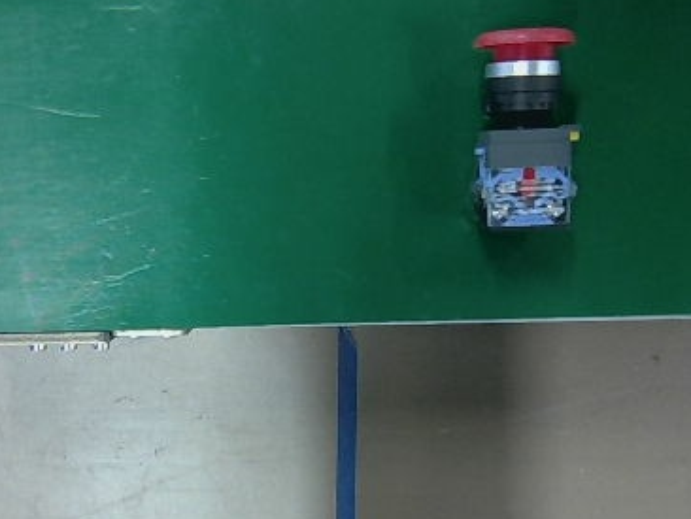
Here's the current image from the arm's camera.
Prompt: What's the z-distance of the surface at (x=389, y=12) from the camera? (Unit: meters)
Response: About 0.378 m

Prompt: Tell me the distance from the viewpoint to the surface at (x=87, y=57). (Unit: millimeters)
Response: About 373 mm

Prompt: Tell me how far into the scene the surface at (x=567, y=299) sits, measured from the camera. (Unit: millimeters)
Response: About 388 mm

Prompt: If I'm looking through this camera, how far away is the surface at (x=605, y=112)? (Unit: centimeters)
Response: About 38.5 cm

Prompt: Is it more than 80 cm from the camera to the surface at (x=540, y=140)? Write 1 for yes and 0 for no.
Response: 0

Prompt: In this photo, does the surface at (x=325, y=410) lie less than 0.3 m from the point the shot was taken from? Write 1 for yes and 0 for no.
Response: 0

